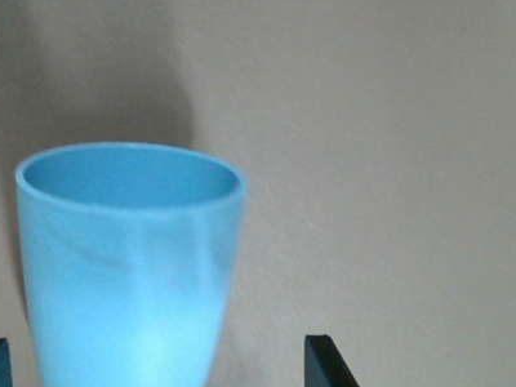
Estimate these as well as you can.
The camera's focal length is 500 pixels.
What's the left-right and up-down distance between where the gripper is pointing and the light-blue cup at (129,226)? In meters, please.
Answer:
0.008 to the left; 0.042 up
